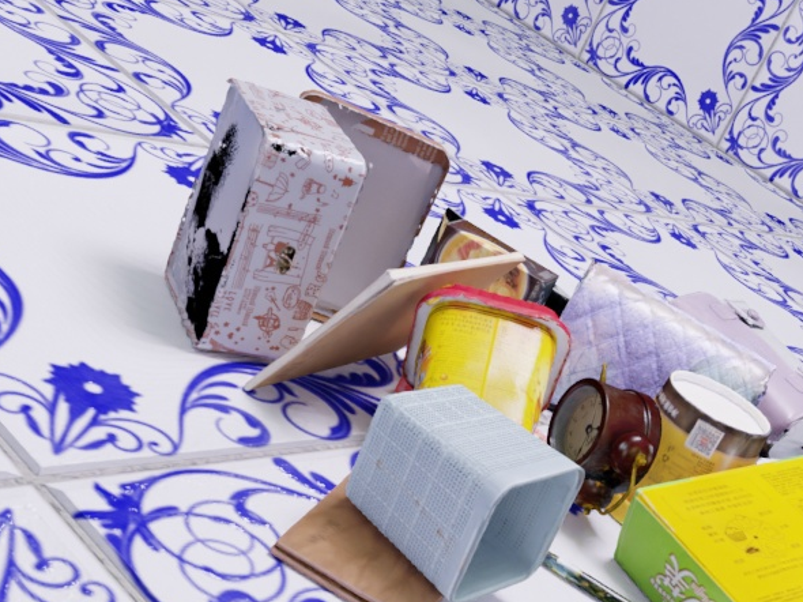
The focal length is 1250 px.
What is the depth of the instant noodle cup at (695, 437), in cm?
101.9
